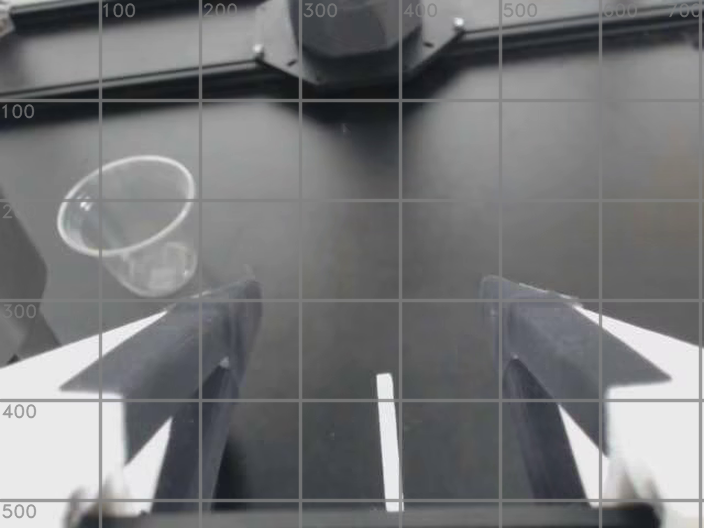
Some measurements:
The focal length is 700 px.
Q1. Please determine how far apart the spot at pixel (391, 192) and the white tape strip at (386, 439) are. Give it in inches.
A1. roughly 8.2 in

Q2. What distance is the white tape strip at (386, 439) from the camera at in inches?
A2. Maybe 16.3 in.

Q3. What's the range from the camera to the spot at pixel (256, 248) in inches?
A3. The camera is 20.7 in from the spot at pixel (256, 248).

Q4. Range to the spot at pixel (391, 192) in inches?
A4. It's 21.6 in away.

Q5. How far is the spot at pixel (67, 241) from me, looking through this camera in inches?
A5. I'd say 17.8 in.

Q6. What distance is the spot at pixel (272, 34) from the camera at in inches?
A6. 25.9 in or so.

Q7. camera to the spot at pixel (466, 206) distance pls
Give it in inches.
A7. Estimated at 20.9 in.

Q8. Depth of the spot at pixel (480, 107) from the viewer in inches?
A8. I'd say 23.7 in.

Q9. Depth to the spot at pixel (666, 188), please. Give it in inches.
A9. Approximately 20.6 in.

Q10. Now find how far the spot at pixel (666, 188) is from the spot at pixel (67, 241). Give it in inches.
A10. I'd say 16.6 in.

